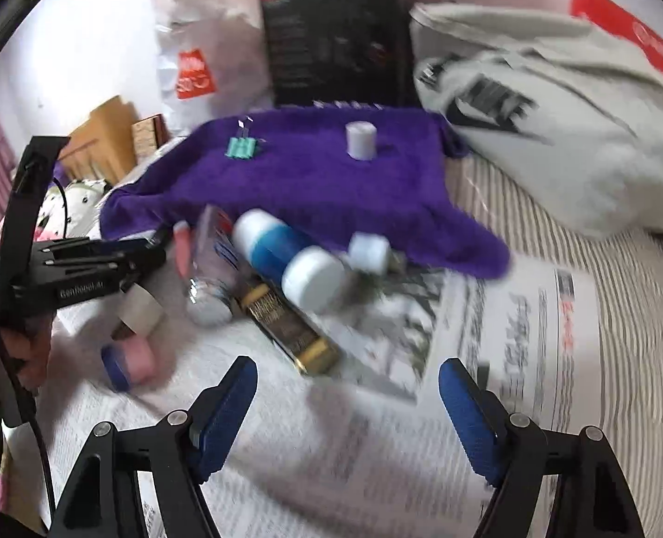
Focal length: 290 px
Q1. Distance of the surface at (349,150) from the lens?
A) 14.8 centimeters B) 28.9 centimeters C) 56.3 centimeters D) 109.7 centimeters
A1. B

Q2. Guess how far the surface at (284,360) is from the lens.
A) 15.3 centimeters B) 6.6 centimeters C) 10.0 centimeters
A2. A

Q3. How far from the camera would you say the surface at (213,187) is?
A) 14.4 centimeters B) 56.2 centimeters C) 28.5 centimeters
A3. C

